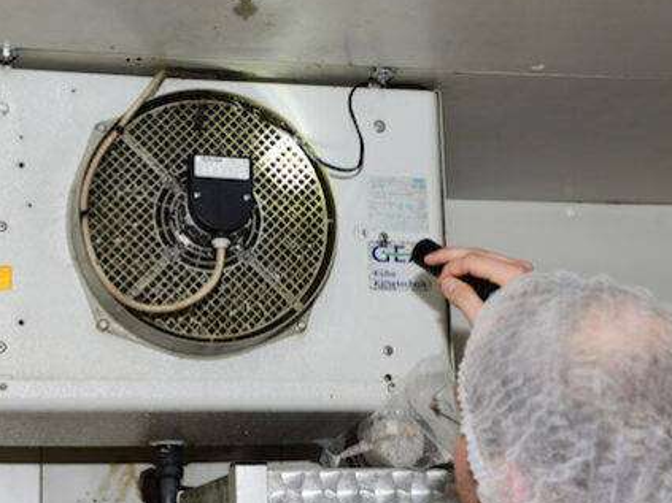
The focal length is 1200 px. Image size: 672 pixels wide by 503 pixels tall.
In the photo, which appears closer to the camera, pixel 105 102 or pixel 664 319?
pixel 664 319

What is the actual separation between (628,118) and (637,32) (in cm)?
28

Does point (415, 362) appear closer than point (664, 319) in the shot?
No

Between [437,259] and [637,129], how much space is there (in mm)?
561

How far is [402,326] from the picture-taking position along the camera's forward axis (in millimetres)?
1416

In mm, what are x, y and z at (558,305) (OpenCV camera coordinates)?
(190, 46, 1026)

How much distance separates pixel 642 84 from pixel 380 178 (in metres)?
0.39

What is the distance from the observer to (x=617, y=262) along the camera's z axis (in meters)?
2.02

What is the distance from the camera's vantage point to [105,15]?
4.34ft

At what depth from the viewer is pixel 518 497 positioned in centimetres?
102

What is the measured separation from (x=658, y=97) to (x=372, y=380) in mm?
572

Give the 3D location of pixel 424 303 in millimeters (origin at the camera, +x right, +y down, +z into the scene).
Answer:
(106, 62, 1432)

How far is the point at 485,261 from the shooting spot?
1243mm

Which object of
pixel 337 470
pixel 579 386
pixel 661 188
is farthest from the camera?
pixel 661 188

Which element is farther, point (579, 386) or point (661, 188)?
point (661, 188)

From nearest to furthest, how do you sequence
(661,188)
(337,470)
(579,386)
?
(579,386), (337,470), (661,188)

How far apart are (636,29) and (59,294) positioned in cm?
73

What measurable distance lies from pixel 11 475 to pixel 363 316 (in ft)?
2.07

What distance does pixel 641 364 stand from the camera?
0.97 metres

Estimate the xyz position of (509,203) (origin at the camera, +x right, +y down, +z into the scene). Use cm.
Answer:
(29, -8, 201)

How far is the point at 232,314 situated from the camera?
1.33 metres

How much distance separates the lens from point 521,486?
3.35ft

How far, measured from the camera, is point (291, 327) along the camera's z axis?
4.50 feet
